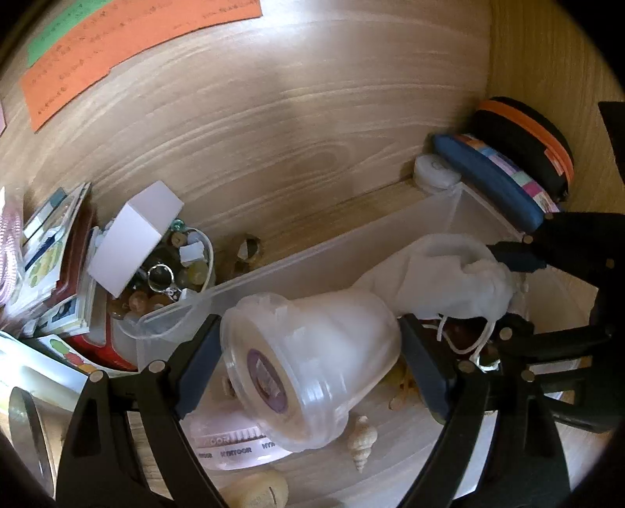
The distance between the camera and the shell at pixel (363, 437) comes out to 11.5 centimetres.
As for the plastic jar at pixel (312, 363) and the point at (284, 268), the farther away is the point at (284, 268).
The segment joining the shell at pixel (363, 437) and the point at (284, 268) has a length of 11.7 centimetres.
